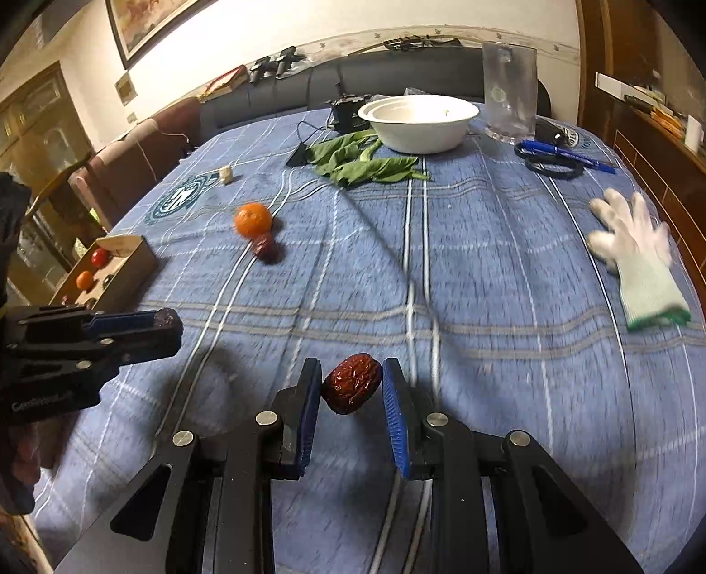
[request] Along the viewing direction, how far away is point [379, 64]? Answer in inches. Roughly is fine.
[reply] 36
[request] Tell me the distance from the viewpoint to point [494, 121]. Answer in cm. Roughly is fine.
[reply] 31
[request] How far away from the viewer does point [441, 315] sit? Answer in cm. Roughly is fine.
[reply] 16
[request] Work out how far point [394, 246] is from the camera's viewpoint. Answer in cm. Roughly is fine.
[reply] 20
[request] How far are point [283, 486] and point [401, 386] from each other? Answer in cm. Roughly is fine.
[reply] 8
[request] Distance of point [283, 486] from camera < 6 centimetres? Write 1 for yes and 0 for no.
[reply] 0
